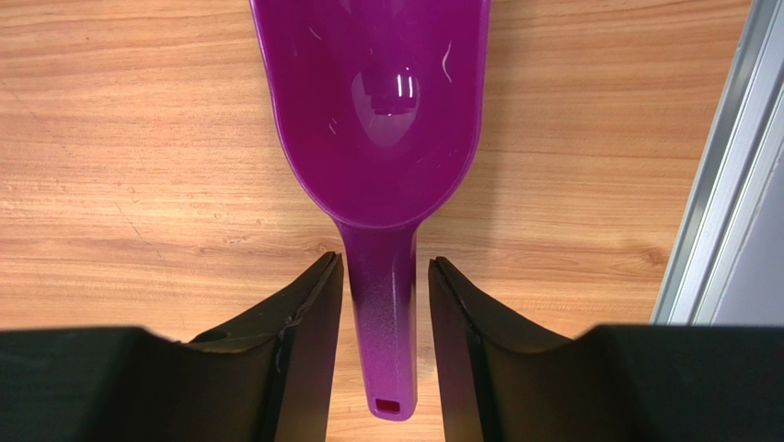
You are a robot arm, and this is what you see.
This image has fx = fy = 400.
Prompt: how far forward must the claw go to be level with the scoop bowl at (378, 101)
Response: 0.026m.

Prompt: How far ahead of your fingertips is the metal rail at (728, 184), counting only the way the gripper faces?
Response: 0.033m.

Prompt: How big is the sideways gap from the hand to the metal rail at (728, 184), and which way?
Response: Right 0.142m.

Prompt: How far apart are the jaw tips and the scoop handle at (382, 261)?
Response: 0.023m.

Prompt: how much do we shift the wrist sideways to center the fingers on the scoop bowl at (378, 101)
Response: Left 0.002m.

